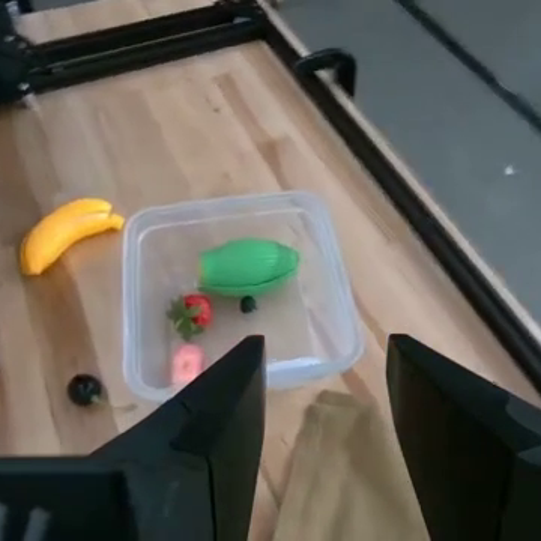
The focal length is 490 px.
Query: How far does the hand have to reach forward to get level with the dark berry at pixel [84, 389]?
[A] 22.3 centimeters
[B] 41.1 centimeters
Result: [A]
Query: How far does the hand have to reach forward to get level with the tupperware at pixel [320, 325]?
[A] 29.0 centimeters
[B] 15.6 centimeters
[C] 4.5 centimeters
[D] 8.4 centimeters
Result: [A]
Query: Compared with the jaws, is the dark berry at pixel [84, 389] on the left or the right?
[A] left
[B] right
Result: [A]
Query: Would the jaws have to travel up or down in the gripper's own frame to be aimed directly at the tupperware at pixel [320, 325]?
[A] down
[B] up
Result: [A]
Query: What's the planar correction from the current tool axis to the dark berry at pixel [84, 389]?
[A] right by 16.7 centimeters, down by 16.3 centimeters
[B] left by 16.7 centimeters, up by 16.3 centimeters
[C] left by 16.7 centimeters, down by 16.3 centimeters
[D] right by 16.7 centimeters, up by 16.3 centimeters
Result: [C]
